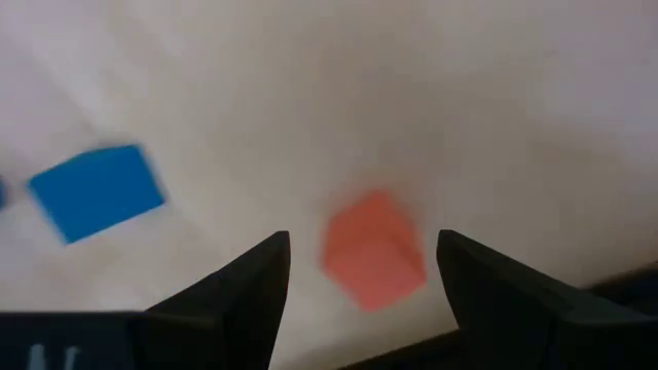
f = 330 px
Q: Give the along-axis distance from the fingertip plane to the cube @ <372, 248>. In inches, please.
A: 0.3
